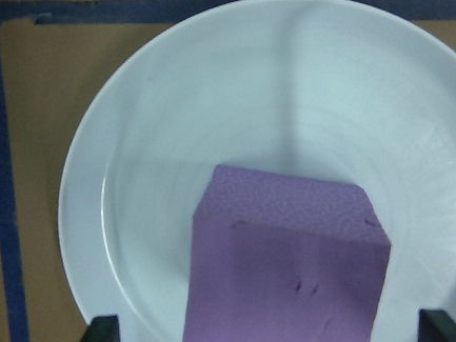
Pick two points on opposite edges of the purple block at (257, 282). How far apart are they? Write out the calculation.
Real size ≈ 6.0 cm
Edge pixels: (189, 272), (379, 300)
Size in pixels = √((379 − 189)² + (300 − 272)²) = 192 px
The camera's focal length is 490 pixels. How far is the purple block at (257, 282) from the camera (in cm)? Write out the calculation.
Distance from the camera = focal length × real size / size in pixels = 490 × 6.0 / 192 = 15.3 cm
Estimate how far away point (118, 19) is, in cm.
20.6
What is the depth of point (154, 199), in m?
0.216
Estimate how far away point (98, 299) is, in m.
0.214
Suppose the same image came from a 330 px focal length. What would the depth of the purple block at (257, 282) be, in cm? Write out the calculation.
Distance from the camera = focal length × real size / size in pixels = 330 × 6.0 / 192 = 10.3 cm
